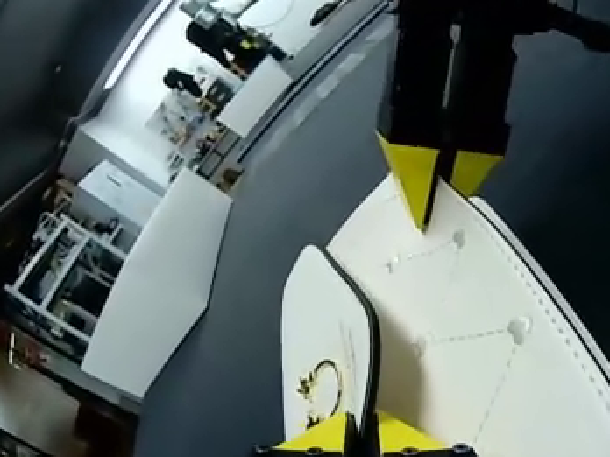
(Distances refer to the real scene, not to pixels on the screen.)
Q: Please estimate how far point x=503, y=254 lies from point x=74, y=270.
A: ~4.19 m
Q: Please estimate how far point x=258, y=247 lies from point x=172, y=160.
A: ~5.58 m
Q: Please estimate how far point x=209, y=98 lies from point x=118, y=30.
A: ~1.80 m
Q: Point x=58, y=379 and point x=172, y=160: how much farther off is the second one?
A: Roughly 3.16 m farther from the camera.
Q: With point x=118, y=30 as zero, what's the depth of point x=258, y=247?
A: Looks like -3.70 m.
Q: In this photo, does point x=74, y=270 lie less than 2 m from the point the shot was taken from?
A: no
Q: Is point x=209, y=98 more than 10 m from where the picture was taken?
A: no
